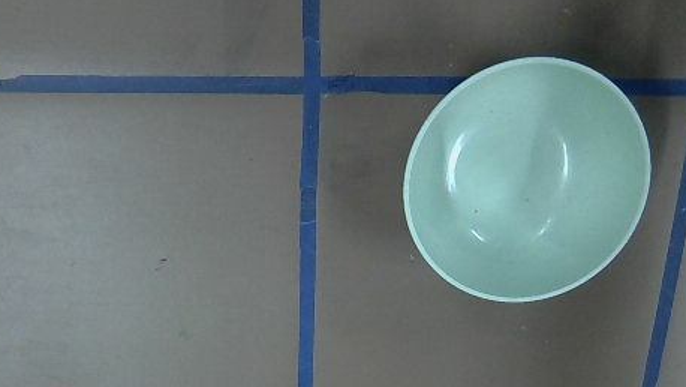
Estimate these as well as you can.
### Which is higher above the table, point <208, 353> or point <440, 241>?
point <440, 241>

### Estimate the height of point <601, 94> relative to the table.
4.8 cm

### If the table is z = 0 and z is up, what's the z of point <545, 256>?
2.6 cm

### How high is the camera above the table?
43.1 cm

